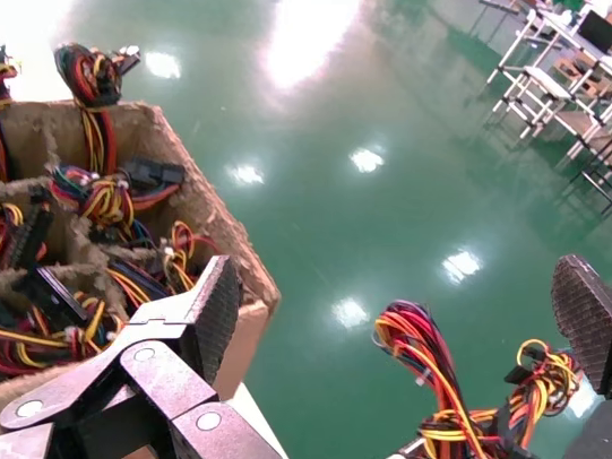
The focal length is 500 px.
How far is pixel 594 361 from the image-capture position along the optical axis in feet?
0.38

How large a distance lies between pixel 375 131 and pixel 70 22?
1403 mm

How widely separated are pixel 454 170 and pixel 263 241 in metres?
1.29

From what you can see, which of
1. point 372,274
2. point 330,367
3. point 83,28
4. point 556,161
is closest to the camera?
point 330,367

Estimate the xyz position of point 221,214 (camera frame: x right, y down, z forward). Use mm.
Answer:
(-71, -13, 434)

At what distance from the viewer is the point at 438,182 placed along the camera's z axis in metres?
2.40

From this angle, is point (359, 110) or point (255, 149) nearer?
point (255, 149)

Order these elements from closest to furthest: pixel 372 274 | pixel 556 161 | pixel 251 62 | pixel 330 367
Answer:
pixel 330 367 → pixel 372 274 → pixel 251 62 → pixel 556 161

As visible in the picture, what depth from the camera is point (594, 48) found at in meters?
2.65

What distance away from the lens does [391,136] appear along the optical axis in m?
2.54

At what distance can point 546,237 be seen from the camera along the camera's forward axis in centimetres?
240.1

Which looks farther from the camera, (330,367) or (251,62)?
(251,62)

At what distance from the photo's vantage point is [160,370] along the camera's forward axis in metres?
0.10

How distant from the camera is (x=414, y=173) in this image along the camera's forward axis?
237.2cm

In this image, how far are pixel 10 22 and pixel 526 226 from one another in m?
2.23

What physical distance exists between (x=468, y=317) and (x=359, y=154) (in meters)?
0.92

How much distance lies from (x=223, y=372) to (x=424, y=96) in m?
2.90

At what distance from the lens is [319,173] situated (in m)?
2.10

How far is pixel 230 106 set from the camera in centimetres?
217.9

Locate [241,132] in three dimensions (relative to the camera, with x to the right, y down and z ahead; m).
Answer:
(-0.258, -0.397, 2.084)

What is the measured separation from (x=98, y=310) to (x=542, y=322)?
1.98 meters

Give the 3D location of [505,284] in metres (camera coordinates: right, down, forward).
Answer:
(0.855, 0.235, 2.032)

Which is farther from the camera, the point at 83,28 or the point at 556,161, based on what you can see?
the point at 556,161
